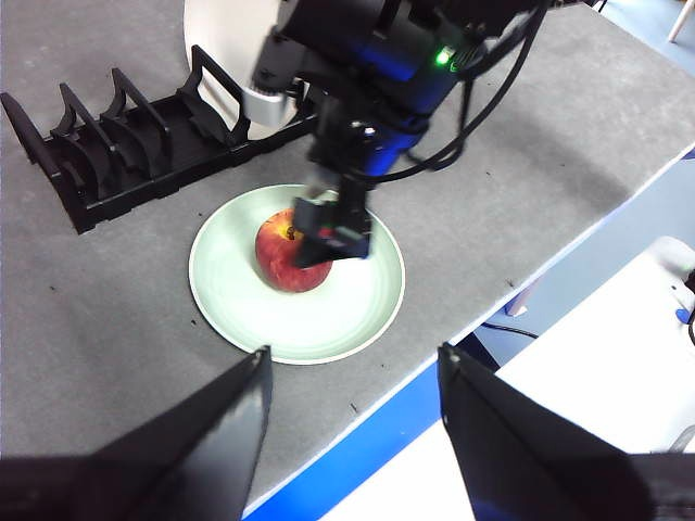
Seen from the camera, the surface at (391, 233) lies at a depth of 53.1 centimetres.
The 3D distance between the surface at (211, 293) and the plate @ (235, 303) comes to 2.3 centimetres.
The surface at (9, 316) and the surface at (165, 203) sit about 16.8 centimetres from each other.
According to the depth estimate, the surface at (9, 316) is 41.2 centimetres from the camera.
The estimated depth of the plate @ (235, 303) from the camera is 44.6 centimetres.
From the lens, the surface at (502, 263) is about 53.4 centimetres away.
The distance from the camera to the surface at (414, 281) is 50.1 centimetres.
